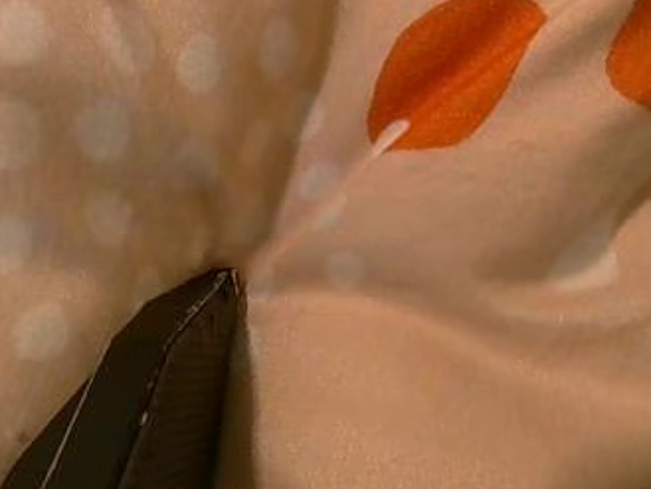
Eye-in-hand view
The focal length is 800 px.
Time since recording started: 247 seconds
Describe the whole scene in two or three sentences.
A close-up view shows soft, peach-tan fabric with pale spots on the left and orange leaf-like shapes at the upper right. A dark, pointed gripper finger reaches in from the bottom left, with its tip at the fabric where creases meet. The lighting is warm and the image is slightly blurry.

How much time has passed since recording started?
247 seconds

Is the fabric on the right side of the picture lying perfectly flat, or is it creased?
Creased

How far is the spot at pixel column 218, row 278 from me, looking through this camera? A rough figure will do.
4 inches

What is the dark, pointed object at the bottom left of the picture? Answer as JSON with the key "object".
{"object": "gripper finger"}

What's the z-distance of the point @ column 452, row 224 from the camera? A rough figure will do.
4 inches

